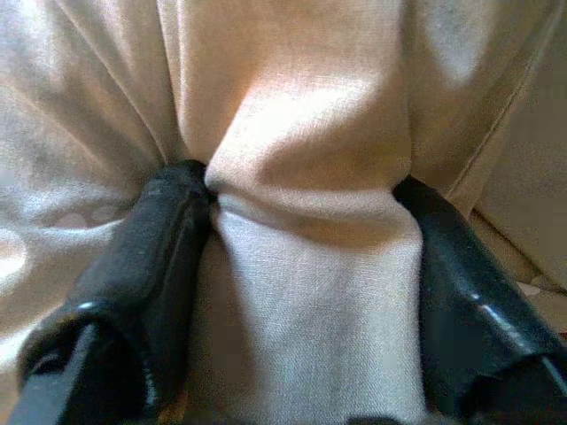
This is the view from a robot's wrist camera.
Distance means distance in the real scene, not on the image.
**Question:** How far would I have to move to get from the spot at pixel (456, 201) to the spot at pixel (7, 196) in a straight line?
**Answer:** 10.7 cm

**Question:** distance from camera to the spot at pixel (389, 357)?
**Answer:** 6.6 cm

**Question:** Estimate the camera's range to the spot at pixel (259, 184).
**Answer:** 6.9 cm

